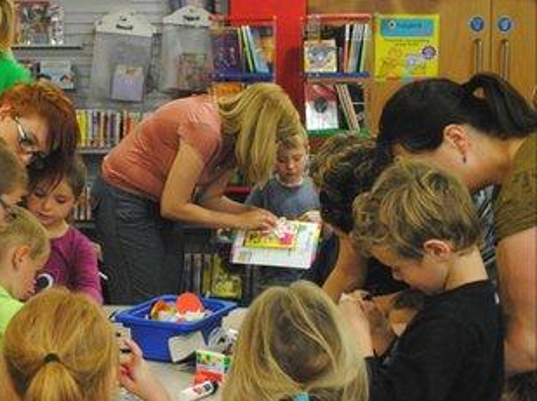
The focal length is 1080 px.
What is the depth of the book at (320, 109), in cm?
637.5
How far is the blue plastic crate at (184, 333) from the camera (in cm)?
307.8
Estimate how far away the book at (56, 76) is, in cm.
695.3
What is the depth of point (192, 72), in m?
6.797
